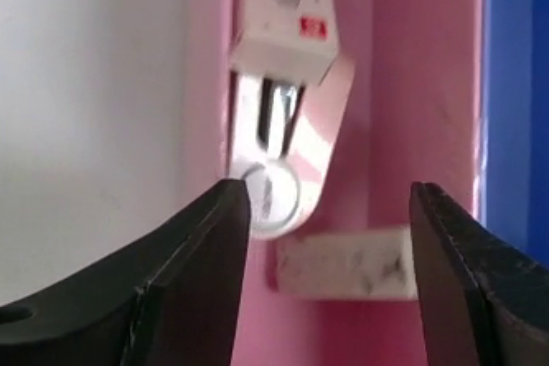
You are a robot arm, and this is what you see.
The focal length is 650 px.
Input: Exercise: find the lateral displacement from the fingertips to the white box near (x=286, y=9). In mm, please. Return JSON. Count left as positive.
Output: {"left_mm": 13}
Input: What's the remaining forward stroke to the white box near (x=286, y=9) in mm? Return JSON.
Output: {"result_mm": 64}
